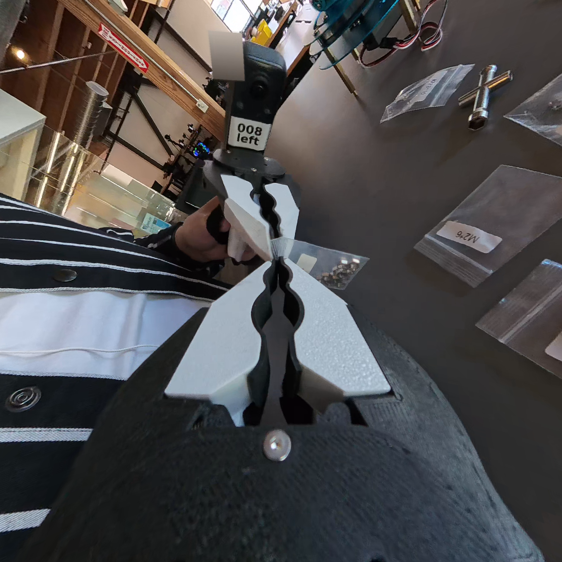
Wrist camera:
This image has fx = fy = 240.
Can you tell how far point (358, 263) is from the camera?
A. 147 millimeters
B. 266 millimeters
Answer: A.
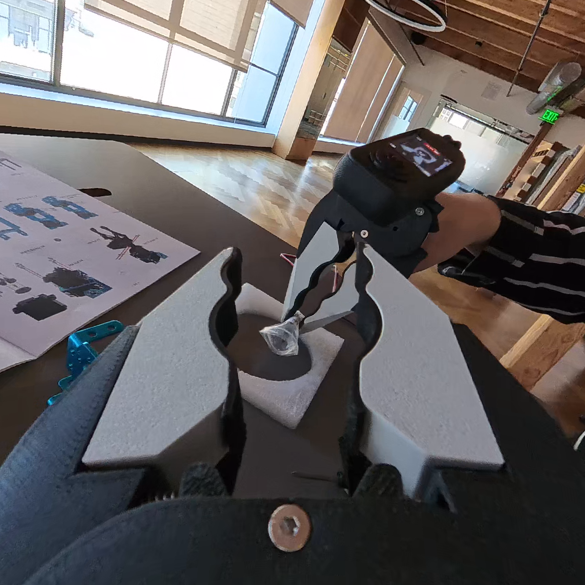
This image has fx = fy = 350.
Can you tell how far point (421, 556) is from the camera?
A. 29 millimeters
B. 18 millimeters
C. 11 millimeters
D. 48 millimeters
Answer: D.
